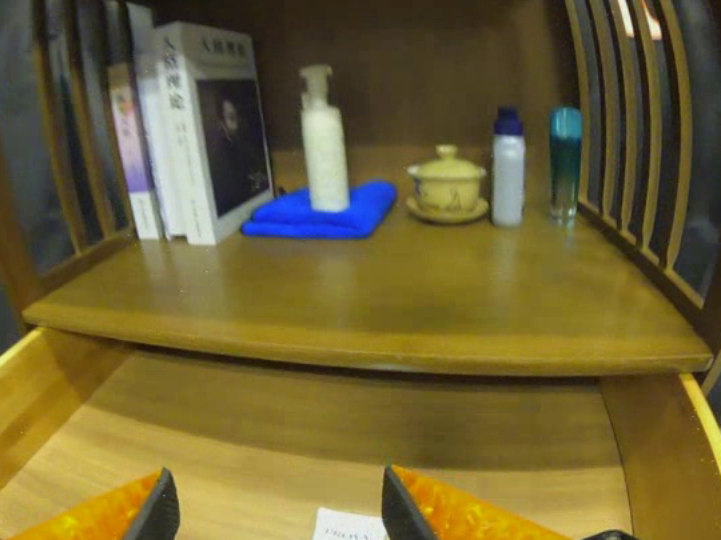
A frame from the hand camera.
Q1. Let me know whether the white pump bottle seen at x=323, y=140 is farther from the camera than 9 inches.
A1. yes

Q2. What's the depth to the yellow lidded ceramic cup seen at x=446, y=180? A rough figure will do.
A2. ~17 inches

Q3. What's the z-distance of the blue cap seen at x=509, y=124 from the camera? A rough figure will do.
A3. ~16 inches

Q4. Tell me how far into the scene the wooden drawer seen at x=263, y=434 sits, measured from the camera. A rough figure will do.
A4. ~13 inches

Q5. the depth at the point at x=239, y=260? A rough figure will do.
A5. ~15 inches

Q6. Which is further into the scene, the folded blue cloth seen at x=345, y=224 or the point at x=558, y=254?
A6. the folded blue cloth seen at x=345, y=224

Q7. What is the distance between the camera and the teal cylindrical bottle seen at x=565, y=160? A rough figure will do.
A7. ~17 inches

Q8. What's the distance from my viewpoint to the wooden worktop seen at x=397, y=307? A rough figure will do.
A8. ~12 inches

